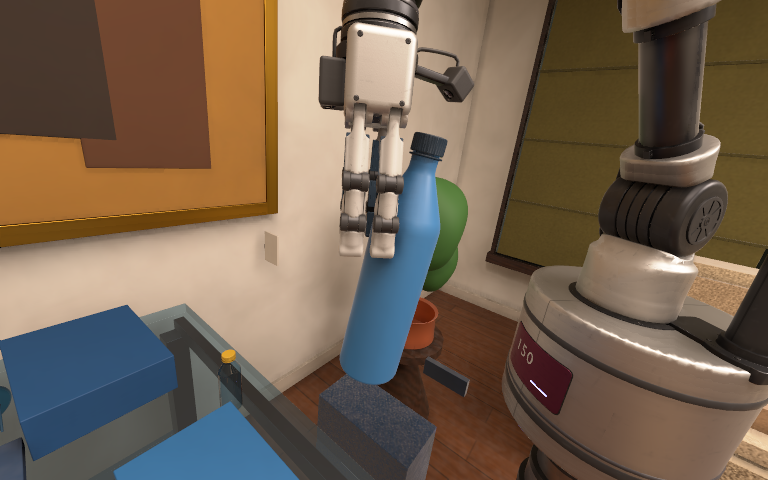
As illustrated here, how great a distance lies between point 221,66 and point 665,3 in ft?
3.469

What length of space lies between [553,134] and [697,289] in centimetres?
119.6

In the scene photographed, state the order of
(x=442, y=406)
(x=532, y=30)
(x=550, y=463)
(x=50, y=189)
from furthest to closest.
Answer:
(x=532, y=30) > (x=442, y=406) > (x=50, y=189) > (x=550, y=463)

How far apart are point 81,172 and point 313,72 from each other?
2.835 ft

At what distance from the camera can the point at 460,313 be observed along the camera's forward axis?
2574 mm

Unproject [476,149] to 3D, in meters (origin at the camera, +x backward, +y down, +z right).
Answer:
(-2.533, -0.778, 0.795)

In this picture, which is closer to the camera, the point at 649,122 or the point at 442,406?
the point at 649,122

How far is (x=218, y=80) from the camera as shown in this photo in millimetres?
930

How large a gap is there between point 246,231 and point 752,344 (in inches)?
51.97

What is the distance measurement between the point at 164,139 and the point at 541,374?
1.106 meters

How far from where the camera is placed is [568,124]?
1.966 m

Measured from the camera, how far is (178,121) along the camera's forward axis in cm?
87.2

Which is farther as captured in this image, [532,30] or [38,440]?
[532,30]

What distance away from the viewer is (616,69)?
177.3 centimetres

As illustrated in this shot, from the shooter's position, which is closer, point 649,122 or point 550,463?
point 649,122

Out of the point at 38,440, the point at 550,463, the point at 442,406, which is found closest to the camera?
the point at 38,440

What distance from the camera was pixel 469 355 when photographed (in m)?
2.047

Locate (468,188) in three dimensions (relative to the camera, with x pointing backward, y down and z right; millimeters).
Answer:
(-2636, -461, 756)

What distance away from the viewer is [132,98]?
780 mm

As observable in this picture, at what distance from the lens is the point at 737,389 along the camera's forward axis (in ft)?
1.209

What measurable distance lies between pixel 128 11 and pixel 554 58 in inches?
87.88

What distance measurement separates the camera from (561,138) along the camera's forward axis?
2.003 m

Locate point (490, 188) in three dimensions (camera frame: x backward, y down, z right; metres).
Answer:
(-2.520, -0.441, 0.911)
